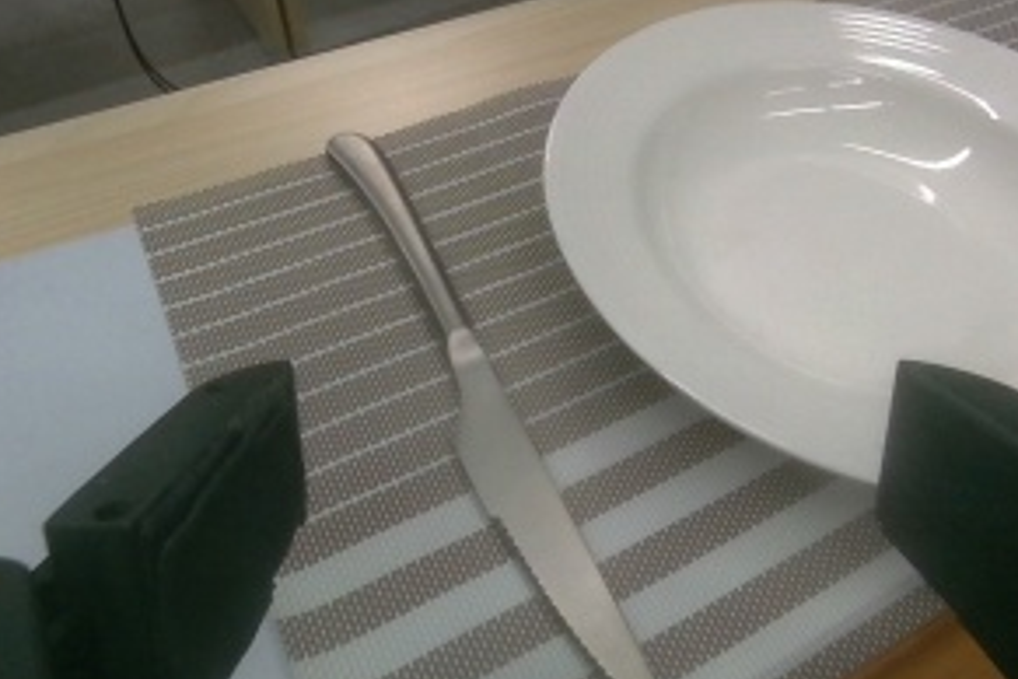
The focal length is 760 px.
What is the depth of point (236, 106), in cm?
33.0
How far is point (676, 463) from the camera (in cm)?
21.5
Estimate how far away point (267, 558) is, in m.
0.085
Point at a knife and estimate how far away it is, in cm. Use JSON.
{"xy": [512, 460], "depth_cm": 21.2}
